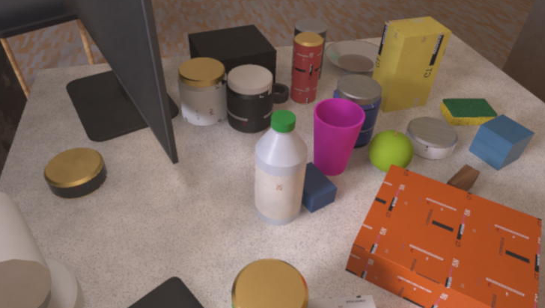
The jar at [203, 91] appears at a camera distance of 66.8 centimeters.
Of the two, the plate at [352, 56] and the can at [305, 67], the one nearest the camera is the can.
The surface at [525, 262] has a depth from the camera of 46.8 centimeters.
